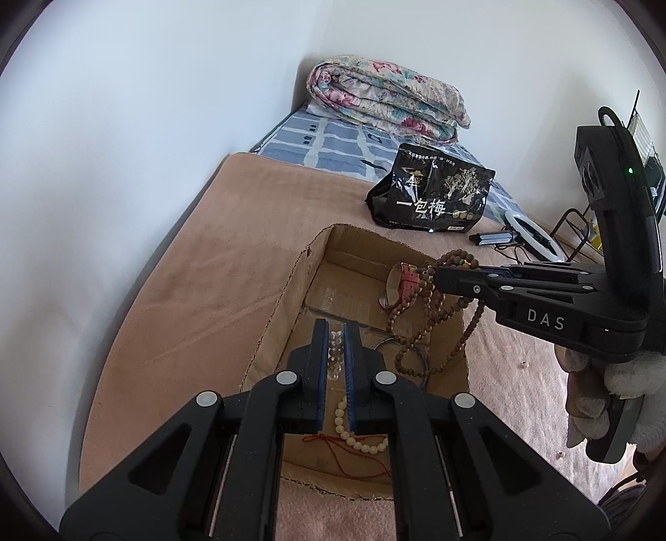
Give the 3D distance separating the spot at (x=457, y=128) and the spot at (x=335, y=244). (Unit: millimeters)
~1043 millimeters
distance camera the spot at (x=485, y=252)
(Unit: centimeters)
I'd say 47.2 centimeters.
